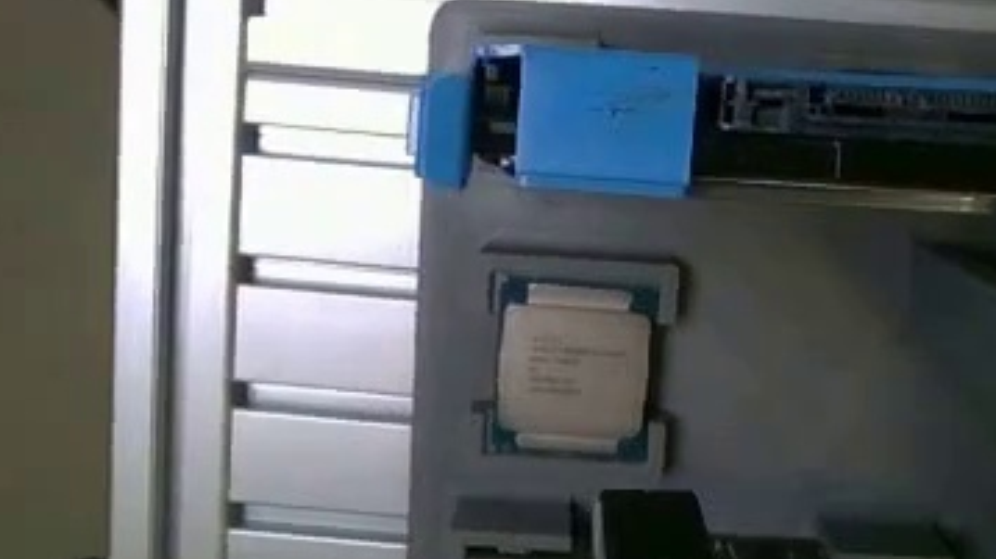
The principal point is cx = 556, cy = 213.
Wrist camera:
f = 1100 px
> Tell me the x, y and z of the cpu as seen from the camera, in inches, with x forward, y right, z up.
(12.1, 0.2, -1.7)
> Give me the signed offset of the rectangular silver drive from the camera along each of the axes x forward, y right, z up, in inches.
(6.4, 1.5, 0.5)
